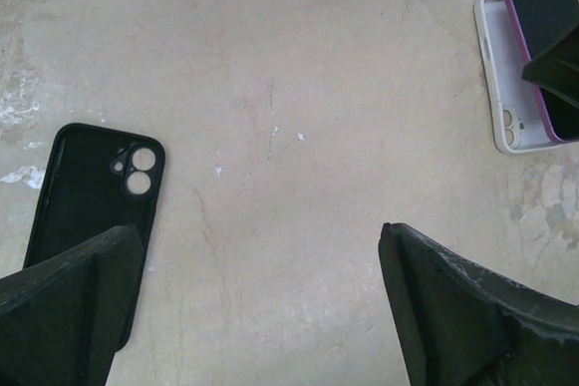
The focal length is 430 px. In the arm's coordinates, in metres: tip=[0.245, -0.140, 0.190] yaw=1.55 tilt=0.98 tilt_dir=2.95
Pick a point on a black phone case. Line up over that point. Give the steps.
Black phone case: pixel (88, 203)
Spot straight below the gripper: (213, 224)
Gap right in the picture ≈ -0.087 m
Gap up in the picture ≈ 0.014 m
Picture right, in the arm's axes = (cos(yaw), sin(yaw)) = (cos(1.55), sin(1.55)) = (0.021, 1.000)
Picture up, in the arm's axes = (-sin(yaw), cos(yaw)) = (-1.000, 0.021)
Move = gap right * picture right + gap up * picture up = -0.087 * (0.021, 1.000) + 0.014 * (-1.000, 0.021) = (-0.016, -0.087) m
Goal = tip + move = (0.245, -0.140) + (-0.016, -0.087) = (0.229, -0.227) m
Length of the move = sqrt((-0.016)^2 + (-0.087)^2) = 0.088 m
Already lined up (within 0.02 m)? 0.088 >= 0.02, so no
